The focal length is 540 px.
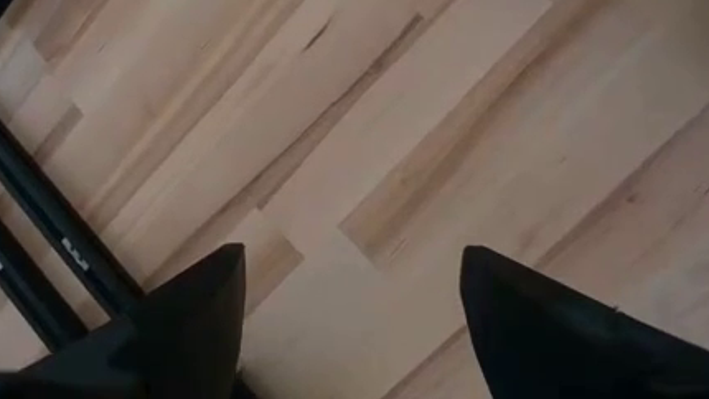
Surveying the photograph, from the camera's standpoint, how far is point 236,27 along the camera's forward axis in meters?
0.338

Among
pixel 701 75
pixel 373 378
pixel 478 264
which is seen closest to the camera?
pixel 478 264

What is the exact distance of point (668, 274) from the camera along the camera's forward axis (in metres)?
0.295

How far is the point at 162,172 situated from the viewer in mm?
355

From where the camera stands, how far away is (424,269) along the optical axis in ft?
1.056

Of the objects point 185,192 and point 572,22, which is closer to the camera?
point 572,22

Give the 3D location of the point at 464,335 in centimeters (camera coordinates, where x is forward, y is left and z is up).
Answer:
(31.9, -6.3, -7.9)

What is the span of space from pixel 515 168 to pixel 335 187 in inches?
4.13

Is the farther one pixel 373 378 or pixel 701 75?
pixel 373 378

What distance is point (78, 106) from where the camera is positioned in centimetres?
36.6

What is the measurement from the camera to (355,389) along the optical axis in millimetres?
335

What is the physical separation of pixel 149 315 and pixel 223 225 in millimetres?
283

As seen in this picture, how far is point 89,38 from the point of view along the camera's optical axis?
0.361 m

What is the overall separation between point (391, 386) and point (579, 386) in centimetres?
27.4

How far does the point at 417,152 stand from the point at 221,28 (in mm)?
151

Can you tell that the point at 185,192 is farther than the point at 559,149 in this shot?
Yes

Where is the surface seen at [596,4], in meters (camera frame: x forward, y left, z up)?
(0.294, -0.130, 0.106)

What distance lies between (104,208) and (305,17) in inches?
7.64

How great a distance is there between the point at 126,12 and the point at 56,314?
218 millimetres

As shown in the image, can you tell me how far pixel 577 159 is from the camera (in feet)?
0.986

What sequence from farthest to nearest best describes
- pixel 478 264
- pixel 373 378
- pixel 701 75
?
1. pixel 373 378
2. pixel 701 75
3. pixel 478 264

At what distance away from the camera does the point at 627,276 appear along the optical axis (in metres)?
0.299

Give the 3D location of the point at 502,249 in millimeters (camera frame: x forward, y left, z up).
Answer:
(312, -83, -28)
